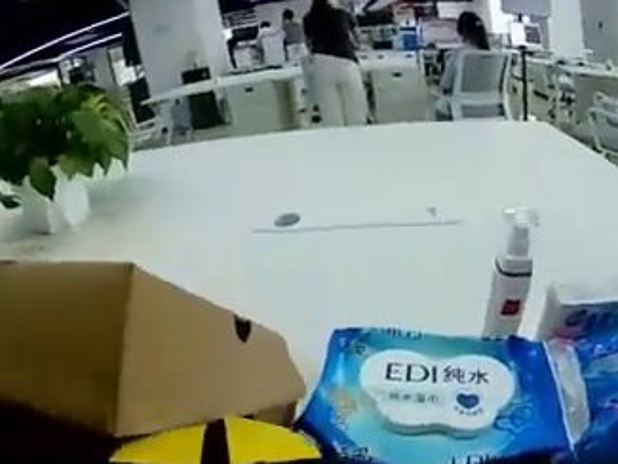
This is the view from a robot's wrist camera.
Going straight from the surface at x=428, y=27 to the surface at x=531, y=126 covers 228.1 centimeters.
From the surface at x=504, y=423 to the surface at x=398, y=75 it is 290.5 centimeters.
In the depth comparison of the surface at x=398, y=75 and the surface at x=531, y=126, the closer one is the surface at x=531, y=126.
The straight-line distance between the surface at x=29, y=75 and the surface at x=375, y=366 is 664.6 centimeters.
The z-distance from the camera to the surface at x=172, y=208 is 67.4 centimeters.
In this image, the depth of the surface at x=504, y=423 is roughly 20.5 centimeters.
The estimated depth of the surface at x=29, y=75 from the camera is 471.3 centimeters.
